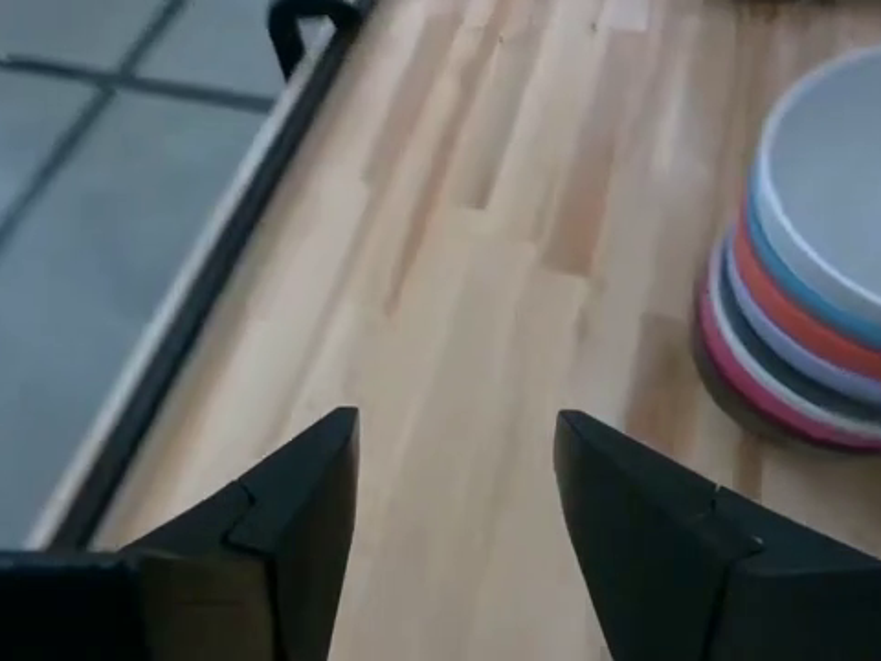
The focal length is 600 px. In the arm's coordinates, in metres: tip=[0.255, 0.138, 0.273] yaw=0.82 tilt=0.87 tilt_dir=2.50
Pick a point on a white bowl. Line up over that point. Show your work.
White bowl: at (876, 156)
Going straight down, the gripper lands at: (497, 599)
Gap right in the image ≈ 0.193 m
Gap up in the image ≈ 0.171 m
Image right, in the arm's axes = (cos(yaw), sin(yaw)) = (cos(0.82), sin(0.82)) = (0.682, 0.731)
Image up, in the arm's axes = (-sin(yaw), cos(yaw)) = (-0.731, 0.682)
Move = gap right × image right + gap up × image up = 0.193 × (0.682, 0.731) + 0.171 × (-0.731, 0.682) = (0.007, 0.258) m
Target = tip + move = (0.255, 0.138) + (0.007, 0.258) = (0.262, 0.396) m
Length of the move = √(0.007² + 0.258²) = 0.258 m
Lined up before the move (within 0.02 m)? 0.258 ≥ 0.02, so no
